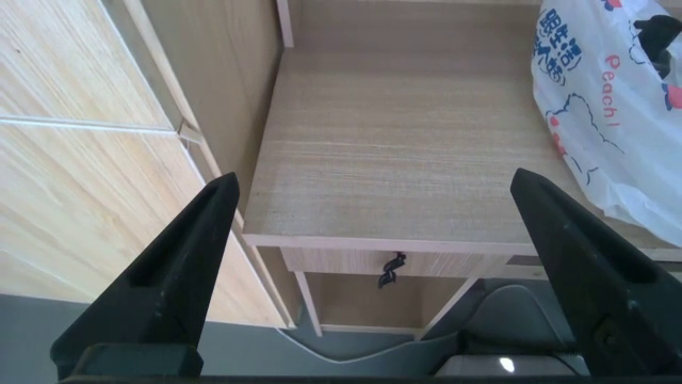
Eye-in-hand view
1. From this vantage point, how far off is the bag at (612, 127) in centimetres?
The depth is 32.4cm.
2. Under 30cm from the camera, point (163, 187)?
Nope.
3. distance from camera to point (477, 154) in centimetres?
It's about 40.4cm away.
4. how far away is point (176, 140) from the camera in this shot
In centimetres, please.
Roughly 29.5cm from the viewpoint.
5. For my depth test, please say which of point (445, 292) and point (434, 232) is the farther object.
Farther: point (445, 292)
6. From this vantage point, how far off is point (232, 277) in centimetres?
Point (232, 277) sits about 57.4cm away.
